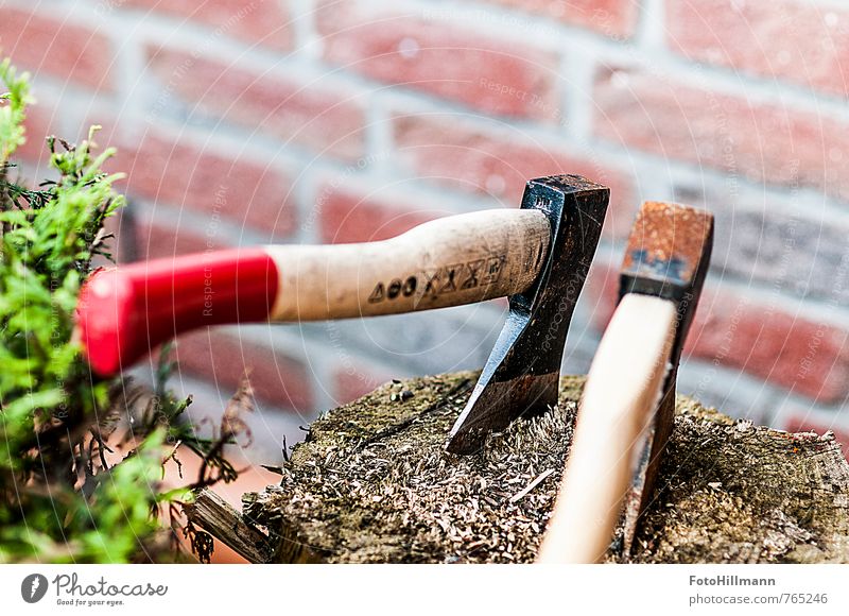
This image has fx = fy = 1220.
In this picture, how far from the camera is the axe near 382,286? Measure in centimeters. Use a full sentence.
Looking through the camera, the axe near 382,286 is about 67.7 cm away.

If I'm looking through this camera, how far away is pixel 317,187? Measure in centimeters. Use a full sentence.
The camera is separated from pixel 317,187 by 102.1 cm.

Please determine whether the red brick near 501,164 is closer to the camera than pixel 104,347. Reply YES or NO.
NO

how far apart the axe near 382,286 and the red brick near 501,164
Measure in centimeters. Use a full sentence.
The Euclidean distance from the axe near 382,286 to the red brick near 501,164 measures 33.9 cm.

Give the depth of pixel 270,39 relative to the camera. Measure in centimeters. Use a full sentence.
Pixel 270,39 has a depth from the camera of 94.9 cm.

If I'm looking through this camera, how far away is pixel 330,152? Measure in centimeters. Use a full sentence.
Measured from the camera, pixel 330,152 is 100.7 cm away.

